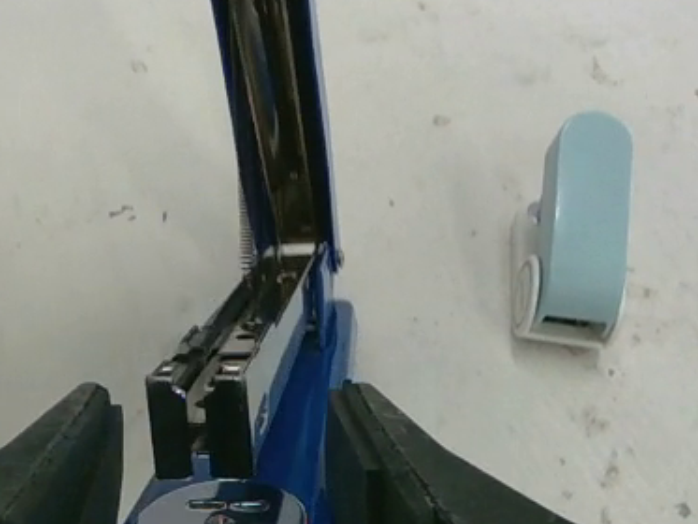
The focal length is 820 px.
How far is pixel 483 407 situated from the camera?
0.250 meters

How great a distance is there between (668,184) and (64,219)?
0.730ft

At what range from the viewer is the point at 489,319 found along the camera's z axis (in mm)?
272

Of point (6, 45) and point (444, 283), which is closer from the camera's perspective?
point (444, 283)

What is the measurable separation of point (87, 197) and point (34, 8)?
126mm

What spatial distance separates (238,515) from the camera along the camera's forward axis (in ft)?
0.416

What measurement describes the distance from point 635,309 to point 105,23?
9.77 inches

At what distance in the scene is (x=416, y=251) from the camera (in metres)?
0.287

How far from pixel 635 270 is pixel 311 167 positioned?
14.8 cm

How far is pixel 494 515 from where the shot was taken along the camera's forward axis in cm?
8.7

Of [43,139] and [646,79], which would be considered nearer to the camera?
[43,139]

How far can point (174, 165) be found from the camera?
0.999ft

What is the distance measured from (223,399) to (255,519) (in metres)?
0.020

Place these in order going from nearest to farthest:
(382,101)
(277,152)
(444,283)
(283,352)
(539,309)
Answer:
(283,352) < (277,152) < (539,309) < (444,283) < (382,101)

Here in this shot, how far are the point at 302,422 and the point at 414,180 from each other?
163 millimetres

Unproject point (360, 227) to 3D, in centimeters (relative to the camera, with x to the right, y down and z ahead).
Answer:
(0.3, -1.2, 29.3)

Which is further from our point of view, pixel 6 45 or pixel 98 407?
pixel 6 45

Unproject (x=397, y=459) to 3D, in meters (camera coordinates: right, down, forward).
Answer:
(0.006, 0.025, 0.105)

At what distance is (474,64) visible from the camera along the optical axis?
14.05 inches

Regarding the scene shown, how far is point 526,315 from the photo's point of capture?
0.254 metres

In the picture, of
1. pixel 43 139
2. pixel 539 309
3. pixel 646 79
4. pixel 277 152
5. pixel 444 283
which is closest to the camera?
pixel 277 152

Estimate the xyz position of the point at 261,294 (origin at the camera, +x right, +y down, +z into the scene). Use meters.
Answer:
(-0.019, 0.007, 0.170)

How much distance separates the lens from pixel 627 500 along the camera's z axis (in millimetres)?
236
